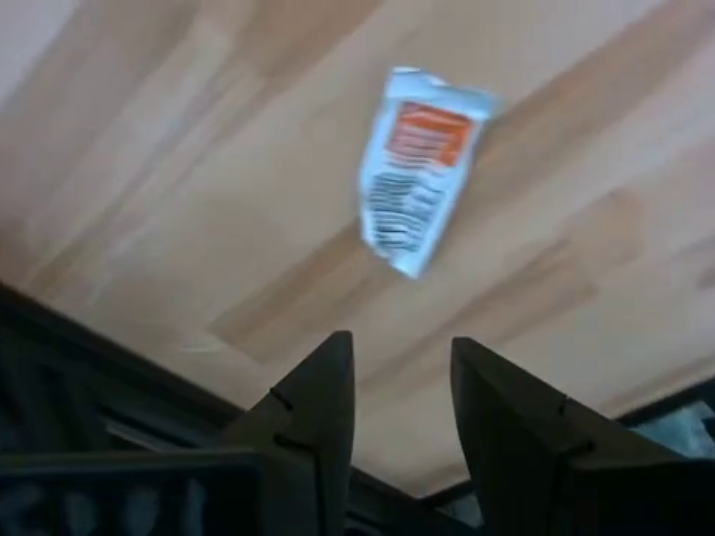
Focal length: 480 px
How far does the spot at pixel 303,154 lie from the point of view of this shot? Looks like 15.1 centimetres.
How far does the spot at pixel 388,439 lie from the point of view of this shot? Looks like 27.7 centimetres.
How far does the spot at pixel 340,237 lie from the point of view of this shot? Looks like 17.5 centimetres.
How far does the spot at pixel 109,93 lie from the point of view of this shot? Looks like 13.5 centimetres.
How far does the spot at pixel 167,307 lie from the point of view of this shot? Looks like 19.3 centimetres.
